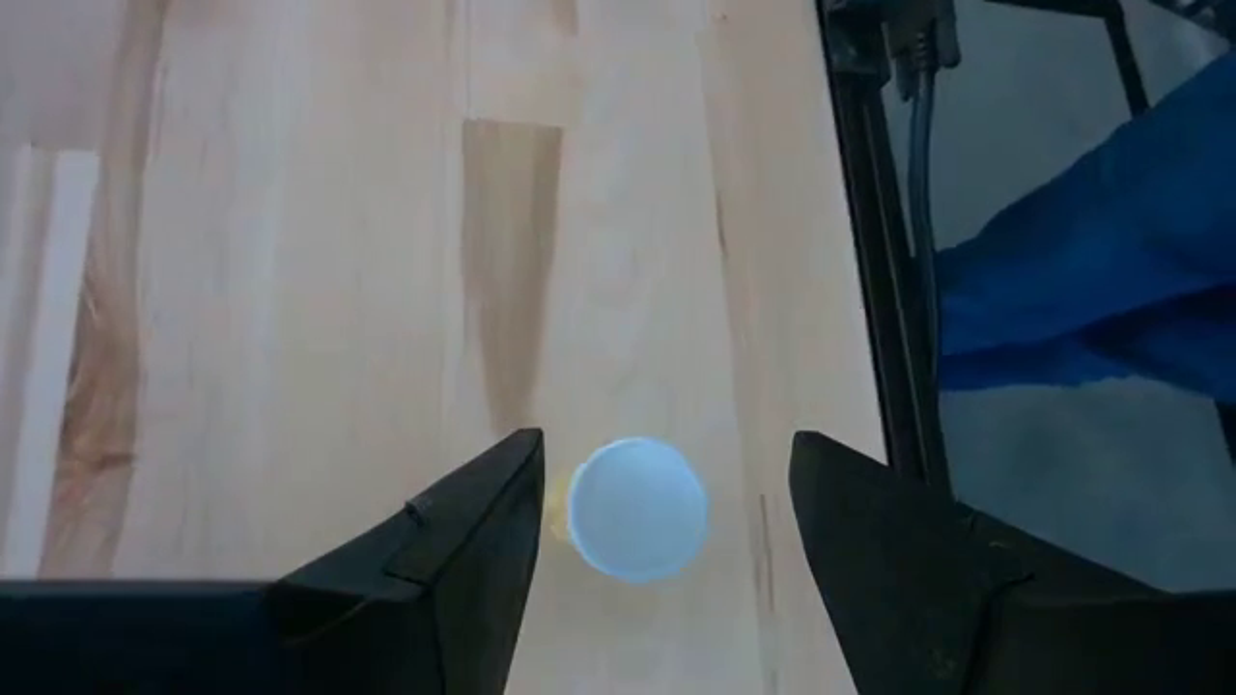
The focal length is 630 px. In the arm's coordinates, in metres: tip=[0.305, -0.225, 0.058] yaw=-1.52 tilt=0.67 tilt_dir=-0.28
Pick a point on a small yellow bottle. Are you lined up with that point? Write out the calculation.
Small yellow bottle: pixel (628, 510)
Going straight down, the gripper lands at: (669, 466)
Gap right in the image ≈ -0.008 m
Gap up in the image ≈ -0.008 m
Image right, in the arm's axes = (cos(yaw), sin(yaw)) = (cos(-1.52), sin(-1.52)) = (0.051, -0.999)
Image up, in the arm's axes = (-sin(yaw), cos(yaw)) = (0.999, 0.051)
Move = gap right · image right + gap up · image up = -0.008 · (0.051, -0.999) + (-0.008) · (0.999, 0.051) = (-0.008, 0.008) m
Goal = tip + move = (0.305, -0.225) + (-0.008, 0.008) = (0.297, -0.217) m
Distance to move = √((-0.008)² + 0.008²) = 0.011 m
Lined up (within 0.02 m)? 0.011 < 0.02, so yes
